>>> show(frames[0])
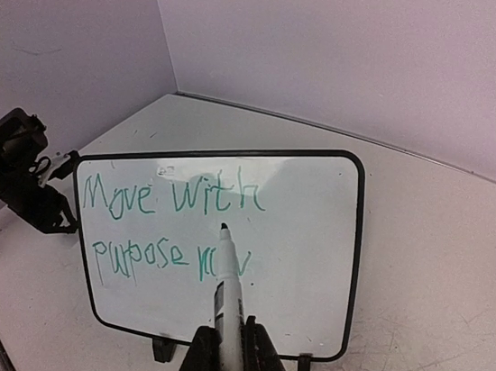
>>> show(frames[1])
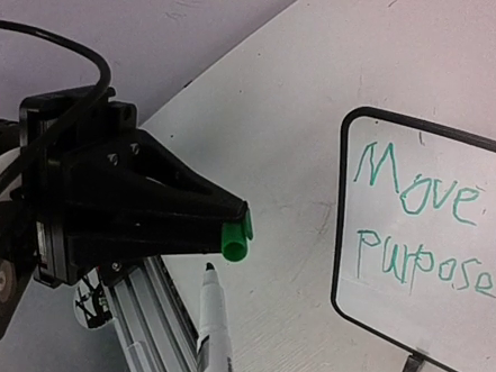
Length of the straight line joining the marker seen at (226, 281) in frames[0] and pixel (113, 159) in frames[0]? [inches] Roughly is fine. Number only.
9
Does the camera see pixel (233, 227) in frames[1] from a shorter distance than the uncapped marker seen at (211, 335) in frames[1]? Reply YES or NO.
NO
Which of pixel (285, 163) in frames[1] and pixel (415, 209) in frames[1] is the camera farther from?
pixel (285, 163) in frames[1]
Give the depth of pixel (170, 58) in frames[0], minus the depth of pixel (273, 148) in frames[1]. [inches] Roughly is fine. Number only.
14
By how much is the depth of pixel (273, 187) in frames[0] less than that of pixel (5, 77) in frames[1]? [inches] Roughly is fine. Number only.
10
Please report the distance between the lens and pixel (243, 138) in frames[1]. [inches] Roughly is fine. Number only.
21
